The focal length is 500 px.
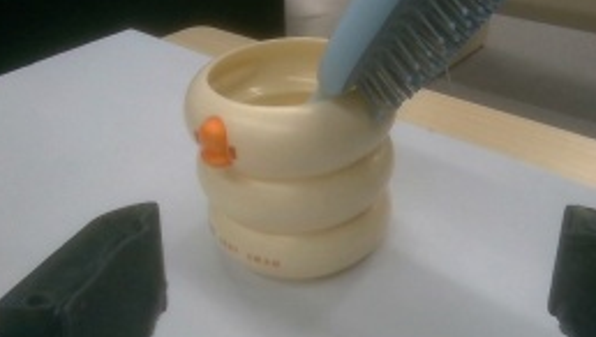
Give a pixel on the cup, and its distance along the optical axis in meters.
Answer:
(294, 165), 0.222 meters

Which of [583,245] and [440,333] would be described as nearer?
[583,245]

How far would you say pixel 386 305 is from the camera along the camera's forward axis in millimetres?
251

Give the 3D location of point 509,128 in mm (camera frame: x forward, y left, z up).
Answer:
(421, -179, 34)

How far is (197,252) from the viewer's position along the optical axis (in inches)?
11.43

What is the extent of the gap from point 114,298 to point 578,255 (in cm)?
7.8

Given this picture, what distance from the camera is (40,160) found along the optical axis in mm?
382

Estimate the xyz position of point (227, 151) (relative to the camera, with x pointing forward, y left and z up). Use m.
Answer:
(0.222, 0.031, 0.007)

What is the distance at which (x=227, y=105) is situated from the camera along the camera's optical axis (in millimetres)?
223

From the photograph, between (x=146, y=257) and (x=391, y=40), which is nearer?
(x=146, y=257)

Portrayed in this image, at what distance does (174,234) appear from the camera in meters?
0.306

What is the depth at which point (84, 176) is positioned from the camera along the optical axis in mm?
362

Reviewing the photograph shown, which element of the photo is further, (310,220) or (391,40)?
(310,220)

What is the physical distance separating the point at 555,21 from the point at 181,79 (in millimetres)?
1388

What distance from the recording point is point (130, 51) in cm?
55.0

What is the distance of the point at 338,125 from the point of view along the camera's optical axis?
0.218 m

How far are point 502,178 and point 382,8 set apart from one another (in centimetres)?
20.2

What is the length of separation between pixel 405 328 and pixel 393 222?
7.8 centimetres
